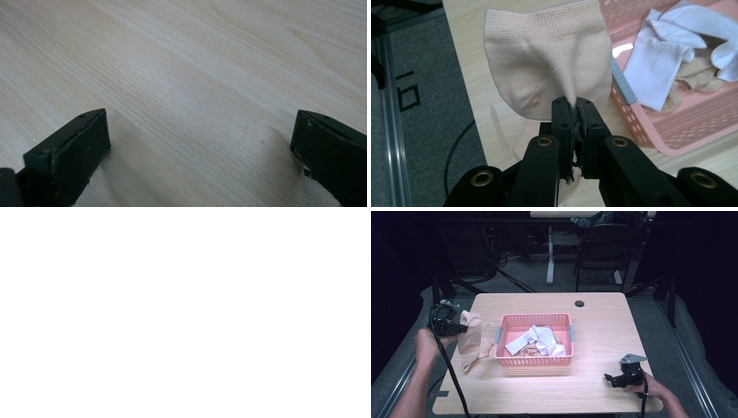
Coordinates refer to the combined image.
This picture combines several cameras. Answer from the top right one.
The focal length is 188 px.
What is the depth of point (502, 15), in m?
0.10
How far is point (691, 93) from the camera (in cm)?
28.0
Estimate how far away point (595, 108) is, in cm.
9.8
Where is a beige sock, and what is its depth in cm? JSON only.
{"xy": [544, 64], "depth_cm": 11.4}
